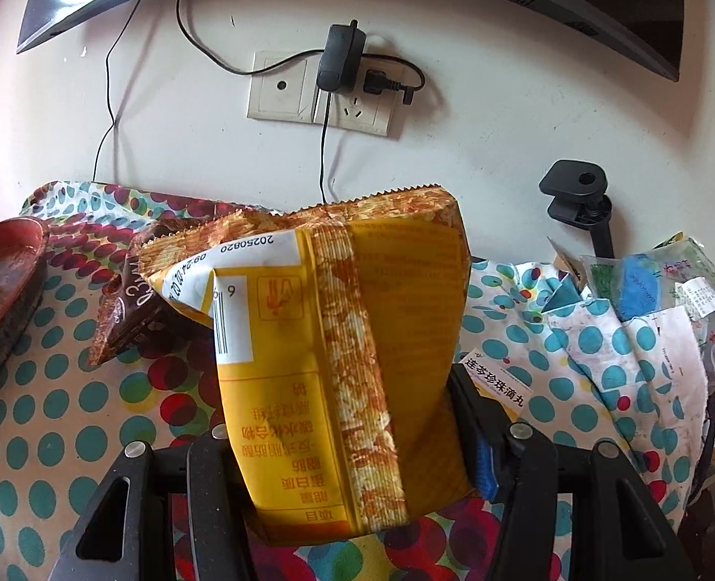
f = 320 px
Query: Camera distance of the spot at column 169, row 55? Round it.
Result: From where the picture was taken, the spot at column 169, row 55 is about 28 cm away.
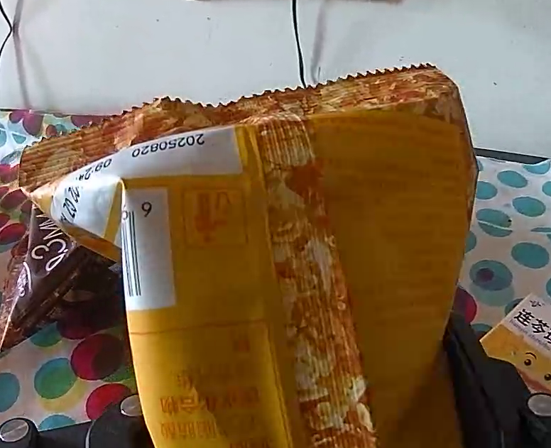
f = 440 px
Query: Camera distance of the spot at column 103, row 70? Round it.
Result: From where the picture was taken, the spot at column 103, row 70 is about 42 cm away.
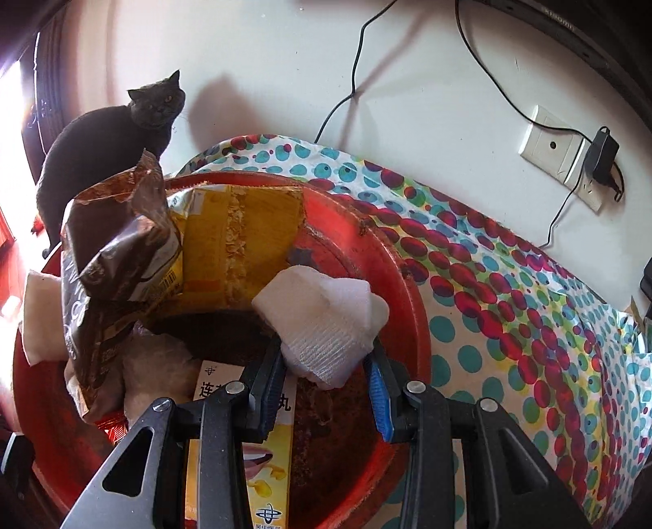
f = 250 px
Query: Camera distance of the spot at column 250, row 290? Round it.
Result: From where the picture was taken, the spot at column 250, row 290 is about 12 cm away.
